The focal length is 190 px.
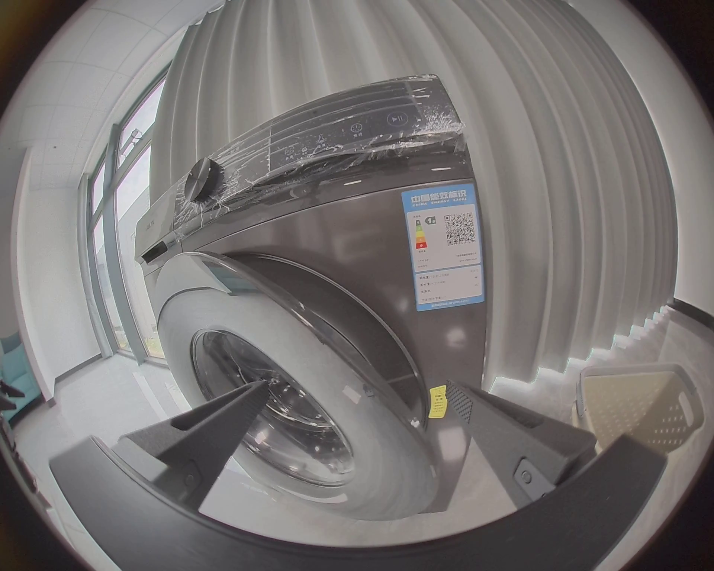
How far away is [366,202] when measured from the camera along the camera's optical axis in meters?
0.162

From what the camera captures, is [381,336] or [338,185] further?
[381,336]

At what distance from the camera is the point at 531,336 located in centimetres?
57.5

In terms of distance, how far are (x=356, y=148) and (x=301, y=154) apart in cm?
5.3

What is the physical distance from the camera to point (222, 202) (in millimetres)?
182

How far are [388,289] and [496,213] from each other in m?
0.583

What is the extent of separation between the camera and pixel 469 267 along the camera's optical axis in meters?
0.159

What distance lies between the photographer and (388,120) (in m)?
0.136

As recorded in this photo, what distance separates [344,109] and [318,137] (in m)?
0.039

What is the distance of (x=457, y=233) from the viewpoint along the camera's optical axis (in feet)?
0.505

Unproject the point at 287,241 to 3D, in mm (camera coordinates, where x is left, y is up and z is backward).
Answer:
(70, 45, -186)

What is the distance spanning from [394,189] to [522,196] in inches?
26.00

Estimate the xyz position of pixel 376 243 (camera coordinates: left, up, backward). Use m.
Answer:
(-0.017, 0.038, -0.170)

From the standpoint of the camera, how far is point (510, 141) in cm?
44.7

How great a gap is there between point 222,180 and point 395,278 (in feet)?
0.729

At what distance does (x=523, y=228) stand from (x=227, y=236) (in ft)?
2.631

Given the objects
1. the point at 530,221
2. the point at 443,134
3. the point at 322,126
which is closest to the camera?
the point at 443,134

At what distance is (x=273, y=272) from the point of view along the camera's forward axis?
199 mm

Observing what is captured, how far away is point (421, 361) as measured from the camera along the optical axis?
190 millimetres

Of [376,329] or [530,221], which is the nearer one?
[376,329]

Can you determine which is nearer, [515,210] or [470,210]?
[470,210]

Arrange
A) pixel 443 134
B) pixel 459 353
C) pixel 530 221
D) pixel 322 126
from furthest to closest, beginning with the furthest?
pixel 530 221, pixel 459 353, pixel 322 126, pixel 443 134

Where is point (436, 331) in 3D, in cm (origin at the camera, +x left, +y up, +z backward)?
(-7.7, -4.5, -17.9)
